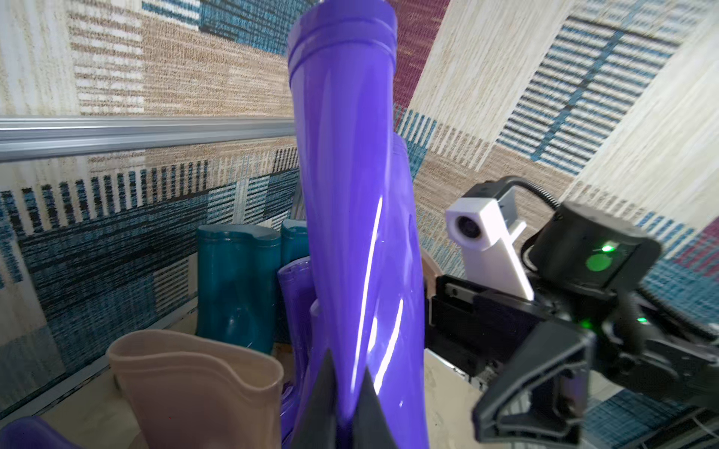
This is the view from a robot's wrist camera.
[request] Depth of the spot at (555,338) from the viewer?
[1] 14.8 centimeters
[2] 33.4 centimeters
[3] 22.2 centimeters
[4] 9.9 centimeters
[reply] [1]
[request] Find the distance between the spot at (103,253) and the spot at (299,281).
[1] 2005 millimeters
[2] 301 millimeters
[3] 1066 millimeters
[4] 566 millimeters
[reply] [2]
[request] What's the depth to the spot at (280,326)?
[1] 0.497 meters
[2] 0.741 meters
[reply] [1]
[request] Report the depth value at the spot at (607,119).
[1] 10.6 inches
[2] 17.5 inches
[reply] [2]
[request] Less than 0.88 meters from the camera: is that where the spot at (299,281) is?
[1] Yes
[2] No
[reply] [1]
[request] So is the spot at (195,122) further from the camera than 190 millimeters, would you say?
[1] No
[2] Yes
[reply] [2]
